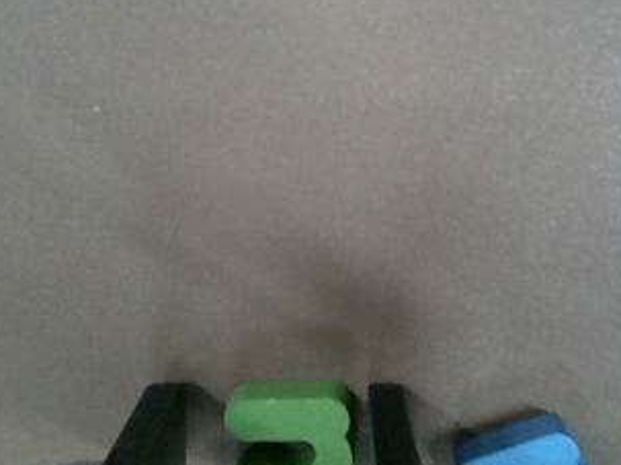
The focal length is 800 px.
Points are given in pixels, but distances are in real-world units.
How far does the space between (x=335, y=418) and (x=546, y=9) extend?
0.08 metres

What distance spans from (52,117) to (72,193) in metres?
0.01

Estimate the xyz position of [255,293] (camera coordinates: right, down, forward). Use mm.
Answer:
(-10, 11, 152)

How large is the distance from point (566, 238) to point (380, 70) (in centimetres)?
4.6

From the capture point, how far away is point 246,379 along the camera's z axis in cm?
15.7

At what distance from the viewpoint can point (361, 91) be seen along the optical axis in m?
0.14

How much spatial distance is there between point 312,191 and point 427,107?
0.03m

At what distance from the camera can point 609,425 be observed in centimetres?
15.4

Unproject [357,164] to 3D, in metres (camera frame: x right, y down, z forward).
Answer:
(0.009, -0.012, 0.143)

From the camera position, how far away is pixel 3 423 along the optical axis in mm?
162

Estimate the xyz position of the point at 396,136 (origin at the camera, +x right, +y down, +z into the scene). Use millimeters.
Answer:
(15, -17, 142)

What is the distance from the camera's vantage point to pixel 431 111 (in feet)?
0.46

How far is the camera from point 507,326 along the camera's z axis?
150 mm

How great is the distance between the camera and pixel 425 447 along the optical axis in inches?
6.23

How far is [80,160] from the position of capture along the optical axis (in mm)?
147

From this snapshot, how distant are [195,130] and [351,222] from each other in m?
0.03

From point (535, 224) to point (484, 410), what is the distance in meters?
0.04

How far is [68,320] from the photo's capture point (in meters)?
0.15
